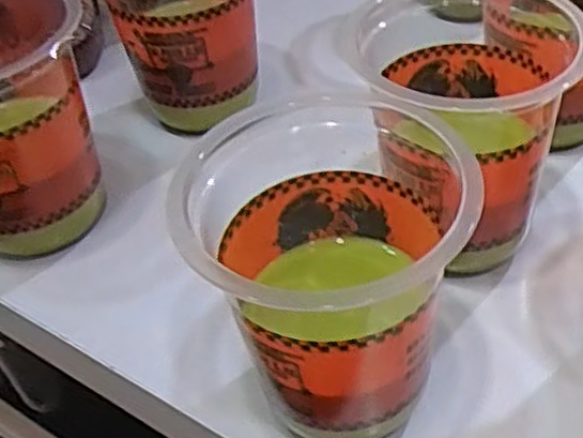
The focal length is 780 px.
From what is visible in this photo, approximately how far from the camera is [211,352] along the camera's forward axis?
32.3 cm

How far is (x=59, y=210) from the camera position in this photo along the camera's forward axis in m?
0.352

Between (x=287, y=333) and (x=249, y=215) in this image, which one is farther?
(x=249, y=215)

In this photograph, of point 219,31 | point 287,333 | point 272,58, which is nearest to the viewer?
point 287,333

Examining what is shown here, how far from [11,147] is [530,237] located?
0.222 m

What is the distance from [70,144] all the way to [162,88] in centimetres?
7.3

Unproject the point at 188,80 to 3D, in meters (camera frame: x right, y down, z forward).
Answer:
(-0.051, -0.069, 0.392)

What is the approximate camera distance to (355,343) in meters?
0.224

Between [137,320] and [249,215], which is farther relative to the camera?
[137,320]

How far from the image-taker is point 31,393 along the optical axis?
0.772 meters

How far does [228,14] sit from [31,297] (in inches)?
6.24

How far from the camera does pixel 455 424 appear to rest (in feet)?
0.935

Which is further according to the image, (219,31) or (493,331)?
(219,31)

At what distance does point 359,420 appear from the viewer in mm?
261

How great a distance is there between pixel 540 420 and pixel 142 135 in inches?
10.12

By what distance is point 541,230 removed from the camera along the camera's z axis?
34.5 cm

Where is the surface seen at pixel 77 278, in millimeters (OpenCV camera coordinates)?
(-95, 26, 361)

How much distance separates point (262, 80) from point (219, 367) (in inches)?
7.19

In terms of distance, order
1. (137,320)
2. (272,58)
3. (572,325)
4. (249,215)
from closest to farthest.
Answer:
(249,215)
(572,325)
(137,320)
(272,58)

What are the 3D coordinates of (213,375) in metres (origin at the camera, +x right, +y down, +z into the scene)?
(-0.030, 0.061, 0.313)

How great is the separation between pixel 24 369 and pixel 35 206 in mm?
442

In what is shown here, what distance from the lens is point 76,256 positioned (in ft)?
1.214

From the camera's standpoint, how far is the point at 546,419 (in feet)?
0.922
